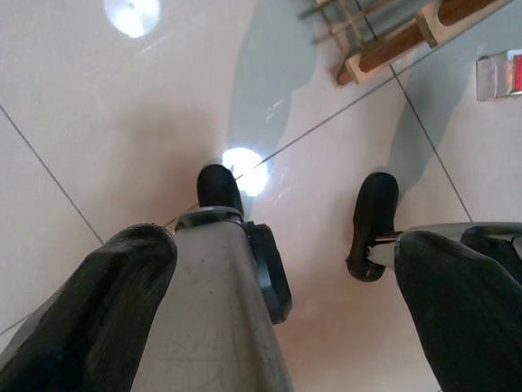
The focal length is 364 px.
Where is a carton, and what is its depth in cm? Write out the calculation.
Position in the image: (508, 75)
Opposite edges: (505, 51), (512, 95)
Apparent size = sqrt((512 - 505)^2 + (95 - 51)^2) = 45 px
Real size: about 7.2 cm
Distance = focal length * real size / apparent size = 364 * 7.2 / 45 = 58.2 cm
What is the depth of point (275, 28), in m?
0.59
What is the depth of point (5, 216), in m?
0.61
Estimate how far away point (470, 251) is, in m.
0.08
